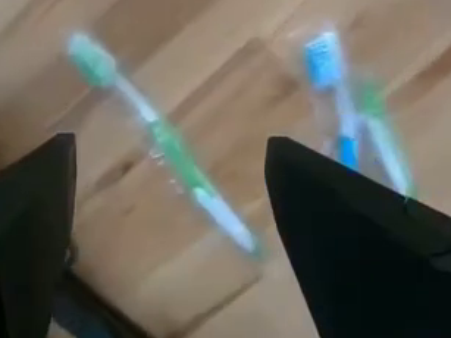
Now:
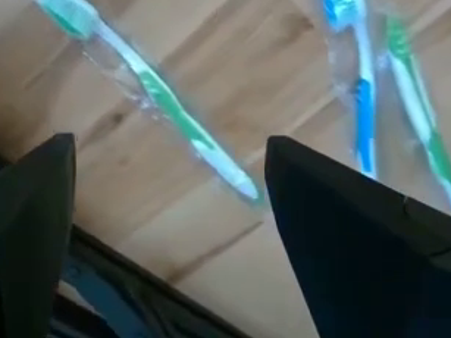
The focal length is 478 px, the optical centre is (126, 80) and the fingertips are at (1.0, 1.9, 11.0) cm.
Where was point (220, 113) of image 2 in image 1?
[221, 163]
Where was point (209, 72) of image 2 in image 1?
[211, 125]
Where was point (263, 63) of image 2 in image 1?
[259, 119]
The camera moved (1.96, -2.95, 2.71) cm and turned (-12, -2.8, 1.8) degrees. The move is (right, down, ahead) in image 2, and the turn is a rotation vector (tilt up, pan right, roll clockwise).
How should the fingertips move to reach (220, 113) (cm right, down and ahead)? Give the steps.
Match in image 1: (221, 163)
Lens distortion: small
Without the rotation = (221, 163) rotated by (12, 2.8, -1.8) degrees = (245, 59)
Shift in y = 59 - 113 = -54 px
Pixels from centre = 59 - 80 = -21 px
Depth = (focal length * move down - pixels from centre * move ahead) / shift = (478 * (-2.95) - (-21) * 2.71) / (-54) = (-1410.1 - (-56.91)) / (-54) = -1353.19 / (-54) = 25.1 cm
Right of the camera = (x - centre x) * depth / focal length = (220 - 126) * 25.1 / 478 = 4.9 cm
Down from the camera = (y - centre y) * depth / focal length = (113 - 80) * 25.1 / 478 = 1.7 cm
Offset = (right, down, depth) - fingertips = (4.9, 1.7, 25.1) - (1.0, 1.9, 11.0) = (3.9, -0.2, 14.1) cm
If I closed now, would that point be between the fingertips? no
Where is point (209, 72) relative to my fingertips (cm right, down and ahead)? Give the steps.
Match in image 1: (211, 125)
Lens distortion: small
Without the rotation = (211, 125) rotated by (12, 2.8, -1.8) degrees = (235, 21)
Shift in y = 21 - 72 = -51 px
Pixels from centre = 21 - 80 = -59 px
Depth = (focal length * move down - pixels from centre * move ahead) / shift = (478 * (-2.95) - (-59) * 2.71) / (-51) = (-1410.1 - (-159.89)) / (-51) = -1250.21 / (-51) = 24.5 cm
Right of the camera = (x - centre x) * depth / focal length = (209 - 126) * 24.5 / 478 = 4.3 cm
Down from the camera = (y - centre y) * depth / focal length = (72 - 80) * 24.5 / 478 = -0.4 cm
Offset = (right, down, depth) - fingertips = (4.3, -0.4, 24.5) - (1.0, 1.9, 11.0) = (3.3, -2.3, 13.5) cm
If I closed now, would that point be between the fingertips? no
